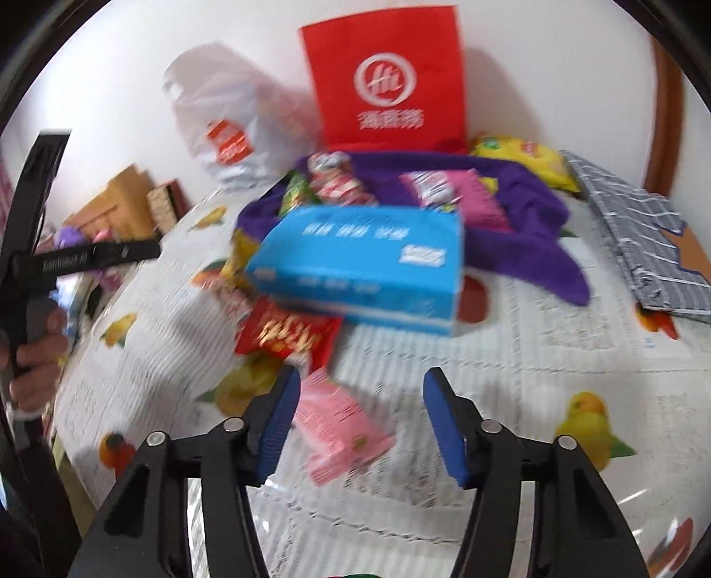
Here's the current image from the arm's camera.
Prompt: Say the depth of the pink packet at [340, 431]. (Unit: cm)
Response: approx. 13.2 centimeters

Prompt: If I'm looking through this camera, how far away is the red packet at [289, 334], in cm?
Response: approx. 18.5 centimeters

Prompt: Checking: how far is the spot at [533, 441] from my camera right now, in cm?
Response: approx. 6.7 centimeters

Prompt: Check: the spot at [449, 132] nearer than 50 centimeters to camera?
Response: yes

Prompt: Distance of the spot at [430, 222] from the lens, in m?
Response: approx. 0.189 meters

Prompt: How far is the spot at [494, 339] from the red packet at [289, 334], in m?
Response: approx. 0.149 meters

